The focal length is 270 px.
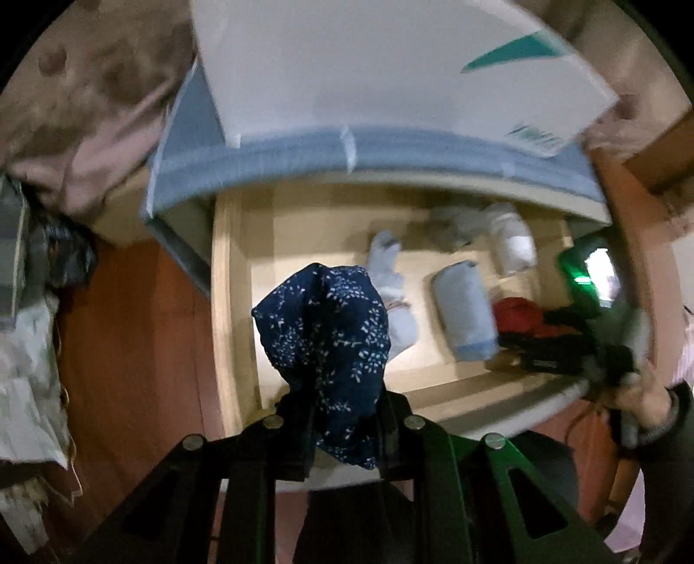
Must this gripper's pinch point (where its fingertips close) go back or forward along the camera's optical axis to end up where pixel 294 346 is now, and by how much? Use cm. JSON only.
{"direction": "back", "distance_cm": 2.8}

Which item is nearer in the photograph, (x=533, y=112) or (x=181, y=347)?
(x=533, y=112)

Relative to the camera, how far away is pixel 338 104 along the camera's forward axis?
14.0cm

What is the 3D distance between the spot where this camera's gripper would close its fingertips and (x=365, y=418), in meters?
0.042

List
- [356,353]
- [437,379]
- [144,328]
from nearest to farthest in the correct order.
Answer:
[356,353] → [437,379] → [144,328]

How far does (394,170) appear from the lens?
0.157 m

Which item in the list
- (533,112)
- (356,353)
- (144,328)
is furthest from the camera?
(144,328)

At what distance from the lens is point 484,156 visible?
0.166 metres

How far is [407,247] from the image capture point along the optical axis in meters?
0.309

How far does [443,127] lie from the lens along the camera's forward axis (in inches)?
6.52

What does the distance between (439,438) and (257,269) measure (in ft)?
0.835

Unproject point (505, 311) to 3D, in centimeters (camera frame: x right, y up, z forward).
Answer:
(19.6, -1.7, 28.2)

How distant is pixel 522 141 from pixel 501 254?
0.479 feet

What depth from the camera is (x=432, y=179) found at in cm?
16.6

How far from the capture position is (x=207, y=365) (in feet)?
1.804

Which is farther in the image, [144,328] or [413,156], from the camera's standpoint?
[144,328]

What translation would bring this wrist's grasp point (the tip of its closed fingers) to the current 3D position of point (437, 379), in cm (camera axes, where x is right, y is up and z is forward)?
(11.0, -6.1, 15.8)

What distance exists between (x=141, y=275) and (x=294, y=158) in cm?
66.0

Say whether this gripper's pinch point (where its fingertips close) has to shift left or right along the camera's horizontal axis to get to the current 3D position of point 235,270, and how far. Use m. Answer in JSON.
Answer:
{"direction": "left", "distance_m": 0.096}

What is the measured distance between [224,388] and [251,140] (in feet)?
0.576

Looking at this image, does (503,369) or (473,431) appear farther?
(503,369)

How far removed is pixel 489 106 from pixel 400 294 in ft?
0.695

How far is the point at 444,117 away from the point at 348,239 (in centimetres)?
17.4

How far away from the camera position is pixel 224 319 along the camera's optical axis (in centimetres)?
19.3

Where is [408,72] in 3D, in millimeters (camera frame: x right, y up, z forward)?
(39, 136, 115)

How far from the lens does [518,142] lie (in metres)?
0.177

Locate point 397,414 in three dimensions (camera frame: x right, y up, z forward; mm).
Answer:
(19, -41, 86)
